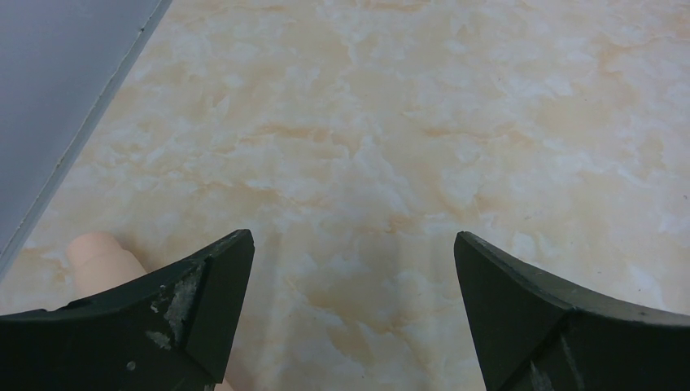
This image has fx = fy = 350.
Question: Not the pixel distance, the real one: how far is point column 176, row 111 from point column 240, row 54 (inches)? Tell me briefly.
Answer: 2.7 inches or so.

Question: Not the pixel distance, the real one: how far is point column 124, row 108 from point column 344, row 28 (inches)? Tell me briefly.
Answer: 7.2 inches or so.

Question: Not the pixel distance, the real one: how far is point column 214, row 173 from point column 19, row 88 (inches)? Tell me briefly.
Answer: 6.8 inches or so.

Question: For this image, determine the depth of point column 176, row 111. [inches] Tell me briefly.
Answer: Roughly 10.2 inches from the viewpoint.

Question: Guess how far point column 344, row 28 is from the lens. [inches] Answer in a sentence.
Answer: That's 11.3 inches.

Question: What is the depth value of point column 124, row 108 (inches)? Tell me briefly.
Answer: Roughly 10.3 inches from the viewpoint.

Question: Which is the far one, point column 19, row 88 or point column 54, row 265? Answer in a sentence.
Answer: Point column 19, row 88 is the more distant one.

